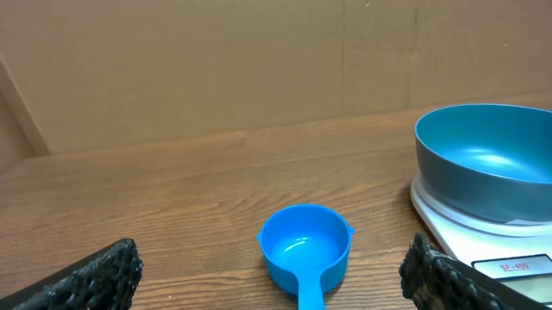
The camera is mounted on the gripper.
Question: Going by the picture, should the scale at [504, 249] be shifted left or right to make it less off-centre?
1: left
2: right
Answer: 1

Question: Swinging the camera right or left would put the scale at [504, 249] closer to the centre of view. Which is it?
1: left
2: right
Answer: 2

